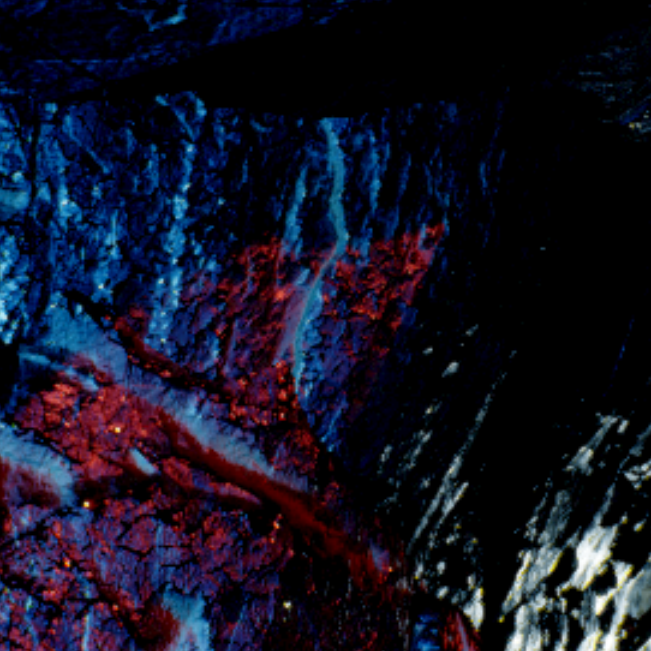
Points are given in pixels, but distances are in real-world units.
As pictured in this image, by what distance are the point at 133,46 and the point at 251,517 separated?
1.03 metres

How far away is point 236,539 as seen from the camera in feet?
5.35

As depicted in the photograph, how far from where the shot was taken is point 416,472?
213 cm

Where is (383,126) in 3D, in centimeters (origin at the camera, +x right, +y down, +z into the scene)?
(15, -49, 183)

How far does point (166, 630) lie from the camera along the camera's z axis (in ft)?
5.09

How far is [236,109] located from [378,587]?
3.90 ft

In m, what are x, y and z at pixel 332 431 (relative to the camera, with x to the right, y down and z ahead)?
(0.03, 0.25, 1.89)

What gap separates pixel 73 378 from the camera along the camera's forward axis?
5.21ft

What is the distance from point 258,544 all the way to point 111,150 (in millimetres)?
869

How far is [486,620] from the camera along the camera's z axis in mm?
3498

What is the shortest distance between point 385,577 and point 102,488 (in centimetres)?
78

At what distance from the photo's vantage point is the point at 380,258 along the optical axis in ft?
6.12

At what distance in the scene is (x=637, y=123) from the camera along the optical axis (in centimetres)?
246

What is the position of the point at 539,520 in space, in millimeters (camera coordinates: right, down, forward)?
(991, 880, 3493)

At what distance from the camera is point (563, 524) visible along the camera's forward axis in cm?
376

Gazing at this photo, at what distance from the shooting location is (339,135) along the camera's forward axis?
1807 mm

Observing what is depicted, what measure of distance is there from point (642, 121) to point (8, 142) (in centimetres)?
194

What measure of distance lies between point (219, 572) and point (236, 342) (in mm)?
488
